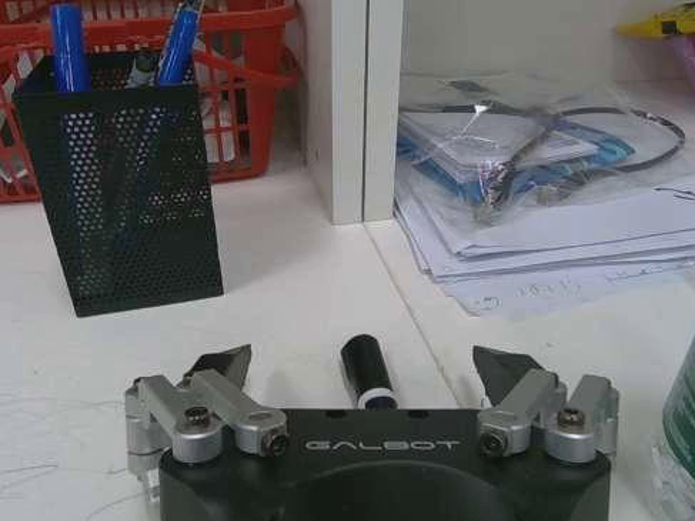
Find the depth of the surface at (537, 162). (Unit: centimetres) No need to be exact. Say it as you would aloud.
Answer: thirty-five centimetres
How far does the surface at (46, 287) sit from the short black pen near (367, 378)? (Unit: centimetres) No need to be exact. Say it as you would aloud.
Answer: eighteen centimetres
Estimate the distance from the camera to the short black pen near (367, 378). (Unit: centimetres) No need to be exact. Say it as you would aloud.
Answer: twenty-two centimetres
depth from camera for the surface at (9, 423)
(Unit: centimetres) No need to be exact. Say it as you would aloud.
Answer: twenty-two centimetres
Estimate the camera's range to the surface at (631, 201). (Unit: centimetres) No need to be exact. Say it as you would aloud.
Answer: thirty-five centimetres
